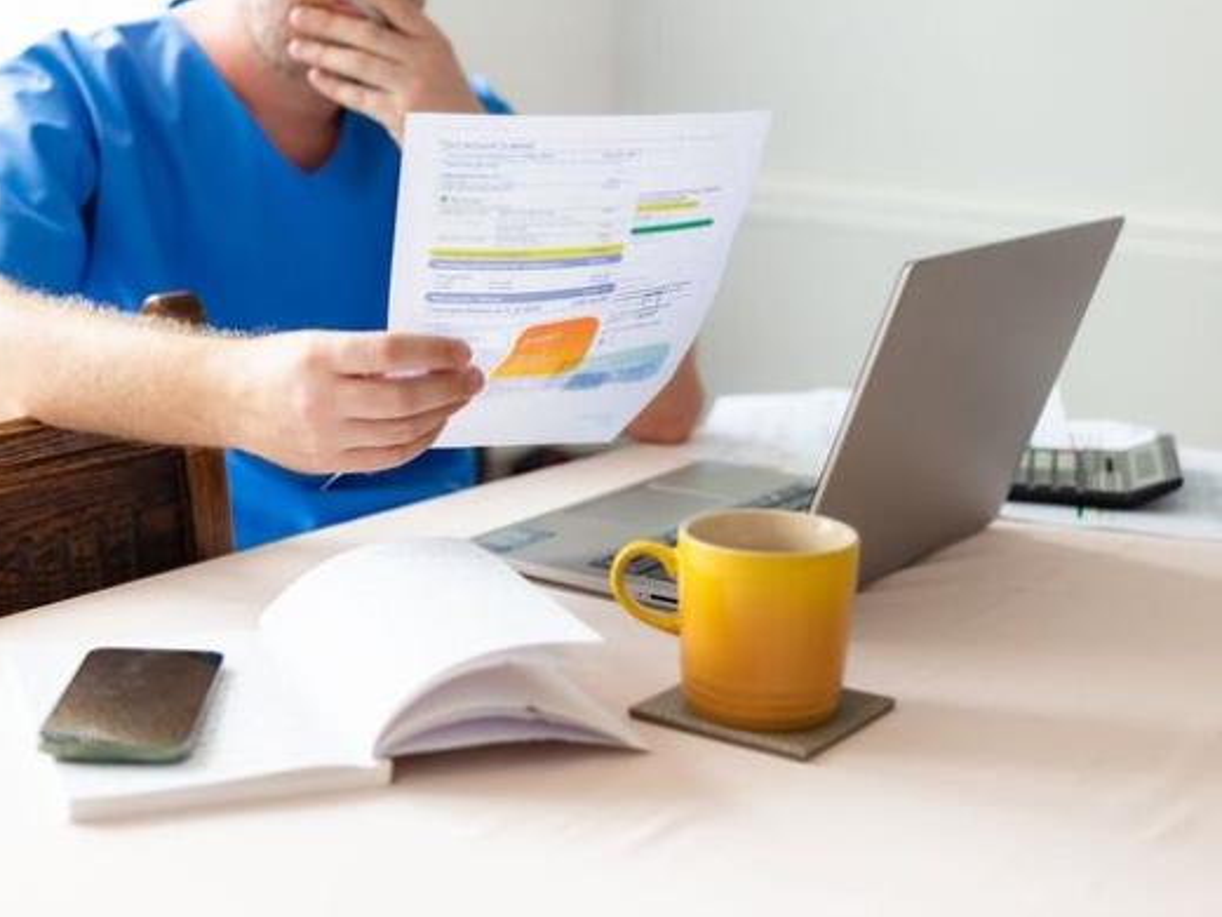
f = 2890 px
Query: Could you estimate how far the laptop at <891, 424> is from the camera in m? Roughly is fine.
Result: 1.5
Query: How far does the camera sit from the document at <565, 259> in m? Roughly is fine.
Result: 1.5
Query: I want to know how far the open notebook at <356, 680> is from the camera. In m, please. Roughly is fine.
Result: 1.3
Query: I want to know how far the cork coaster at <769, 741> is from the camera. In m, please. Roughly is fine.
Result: 1.3
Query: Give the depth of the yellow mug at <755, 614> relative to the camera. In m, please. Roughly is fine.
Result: 1.3
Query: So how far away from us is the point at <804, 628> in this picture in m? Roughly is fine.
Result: 1.3
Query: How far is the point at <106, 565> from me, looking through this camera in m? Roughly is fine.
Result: 1.6
